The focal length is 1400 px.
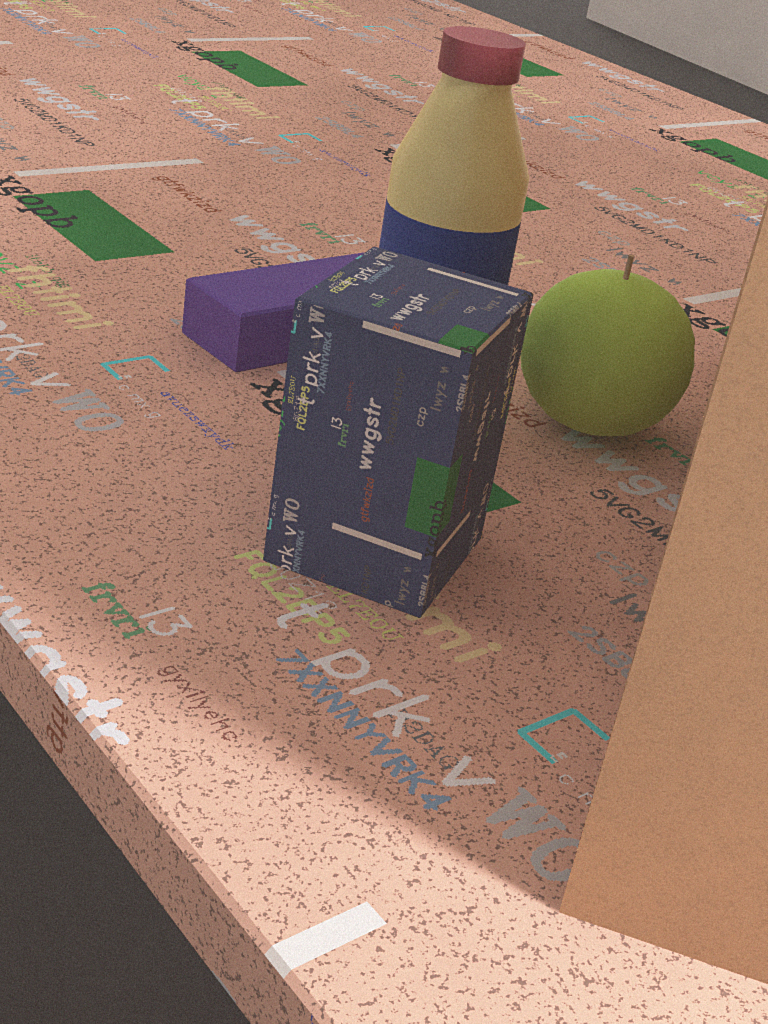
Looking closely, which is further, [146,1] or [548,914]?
[146,1]

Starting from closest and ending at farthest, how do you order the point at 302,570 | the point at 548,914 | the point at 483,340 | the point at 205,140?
the point at 548,914
the point at 483,340
the point at 302,570
the point at 205,140

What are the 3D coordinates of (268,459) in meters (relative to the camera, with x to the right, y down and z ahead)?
(-0.044, -0.020, 0.538)

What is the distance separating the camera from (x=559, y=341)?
563mm

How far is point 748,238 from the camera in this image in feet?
2.853

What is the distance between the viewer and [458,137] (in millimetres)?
502

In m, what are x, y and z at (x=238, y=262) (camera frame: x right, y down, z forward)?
(-0.074, -0.126, 0.709)

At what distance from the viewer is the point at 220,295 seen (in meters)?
0.598

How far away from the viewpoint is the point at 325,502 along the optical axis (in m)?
0.456

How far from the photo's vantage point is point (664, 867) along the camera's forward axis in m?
0.341

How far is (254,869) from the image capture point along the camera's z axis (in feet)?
1.164

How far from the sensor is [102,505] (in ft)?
1.615

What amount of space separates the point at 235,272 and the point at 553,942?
364mm

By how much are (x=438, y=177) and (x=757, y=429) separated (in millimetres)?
251

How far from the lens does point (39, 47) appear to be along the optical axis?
101.0 cm

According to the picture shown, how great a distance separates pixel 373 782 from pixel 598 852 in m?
0.072

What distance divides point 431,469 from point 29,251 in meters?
0.329

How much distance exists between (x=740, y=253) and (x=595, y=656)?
45.8 centimetres

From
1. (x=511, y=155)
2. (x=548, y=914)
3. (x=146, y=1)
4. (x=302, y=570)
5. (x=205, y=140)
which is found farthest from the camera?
(x=146, y=1)

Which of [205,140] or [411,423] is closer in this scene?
[411,423]

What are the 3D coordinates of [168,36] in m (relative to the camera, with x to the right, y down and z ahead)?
(-0.169, -0.372, 1.096)

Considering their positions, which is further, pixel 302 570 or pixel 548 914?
pixel 302 570

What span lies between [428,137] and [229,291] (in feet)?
0.437
